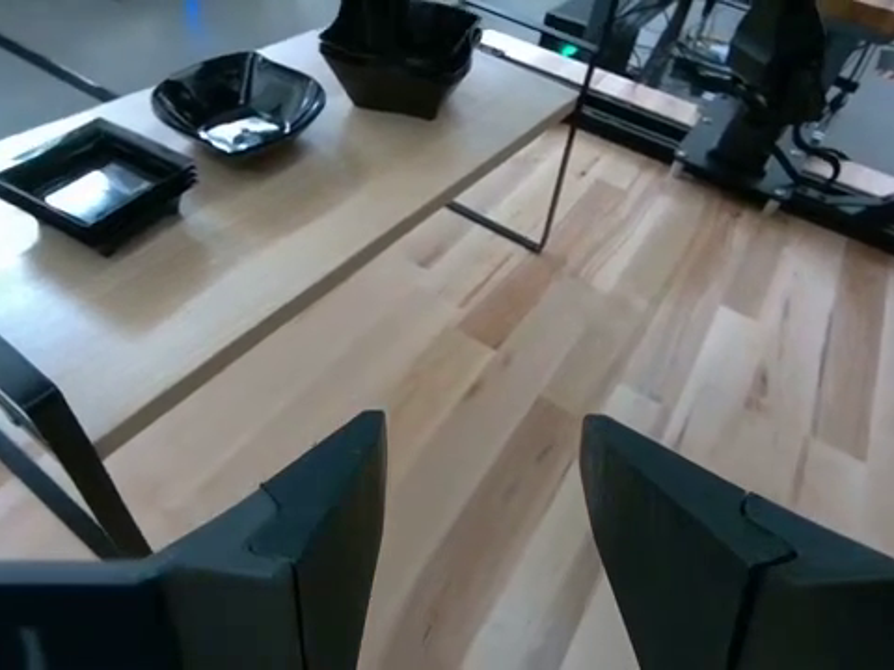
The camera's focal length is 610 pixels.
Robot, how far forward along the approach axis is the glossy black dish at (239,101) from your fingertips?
About 276 mm, forward only.
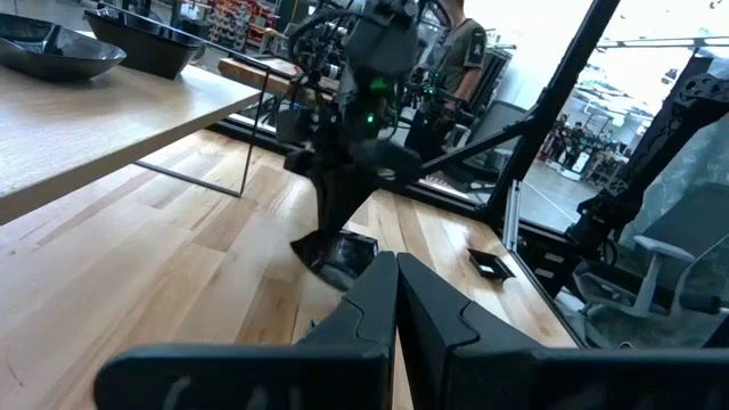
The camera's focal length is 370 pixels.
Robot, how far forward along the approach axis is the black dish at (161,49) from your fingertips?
About 268 mm, forward only.
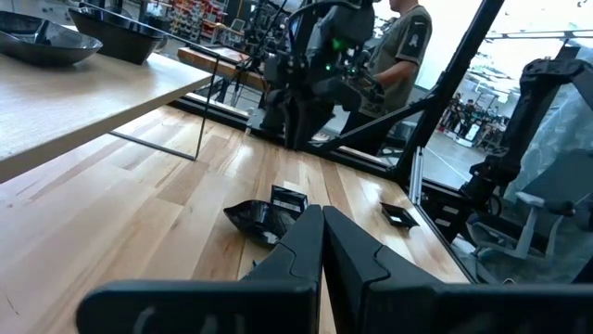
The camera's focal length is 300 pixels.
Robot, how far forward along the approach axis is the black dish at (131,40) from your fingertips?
About 268 mm, forward only.
